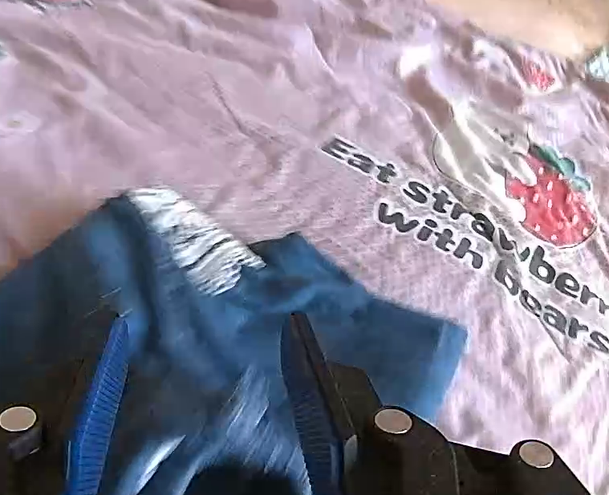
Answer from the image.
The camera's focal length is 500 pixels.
- the point at [111, 80] distance to camera: 38 cm
- measured depth of the point at [564, 307]: 28 cm
- range to the point at [26, 288]: 20 cm
- the point at [564, 307] distance from the point at [26, 288]: 30 cm
